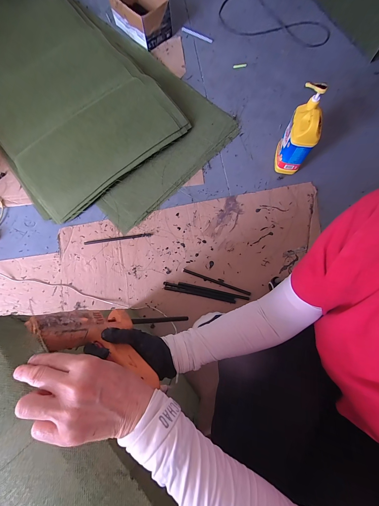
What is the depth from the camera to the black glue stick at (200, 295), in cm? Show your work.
Edge pixels: (164, 286), (236, 301)
Physical span parallel to the image plane ≈ 27.6 cm
Apparent span = sqrt((236 - 164)^2 + (301 - 286)^2) = 74 px
Focal length ≈ 210 px
Depth = focal length * physical span / apparent span = 210 * 27.6 / 74 = 78.3 cm
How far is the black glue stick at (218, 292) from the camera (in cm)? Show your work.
Edge pixels: (177, 284), (249, 298)
Physical span parallel to the image plane ≈ 27.1 cm
Apparent span = sqrt((249 - 177)^2 + (298 - 284)^2) = 73 px
Depth = focal length * physical span / apparent span = 210 * 27.1 / 73 = 78.0 cm
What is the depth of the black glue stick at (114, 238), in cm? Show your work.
Edge pixels: (83, 243), (153, 234)
Physical span parallel to the image plane ≈ 28.0 cm
Apparent span = sqrt((153 - 83)^2 + (243 - 234)^2) = 71 px
Depth = focal length * physical span / apparent span = 210 * 28.0 / 71 = 82.8 cm
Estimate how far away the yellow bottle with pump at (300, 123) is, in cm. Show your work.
Edge pixels: (324, 83), (282, 174)
Physical span parallel to the image plane ≈ 37.2 cm
Apparent span = sqrt((324 - 282)^2 + (174 - 83)^2) = 100 px
Depth = focal length * physical span / apparent span = 210 * 37.2 / 100 = 78.1 cm
